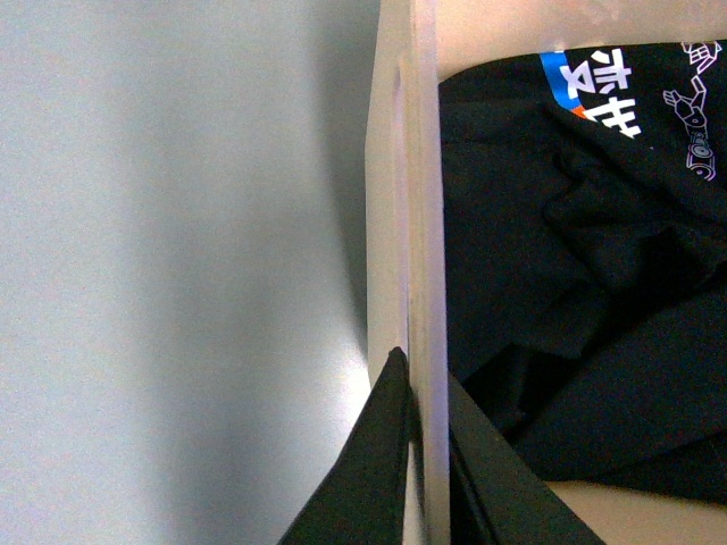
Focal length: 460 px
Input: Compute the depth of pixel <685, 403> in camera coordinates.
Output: 20 centimetres
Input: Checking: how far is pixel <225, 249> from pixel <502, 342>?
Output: 16 centimetres
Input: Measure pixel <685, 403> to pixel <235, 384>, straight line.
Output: 22 centimetres
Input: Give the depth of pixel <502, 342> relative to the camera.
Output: 22 centimetres
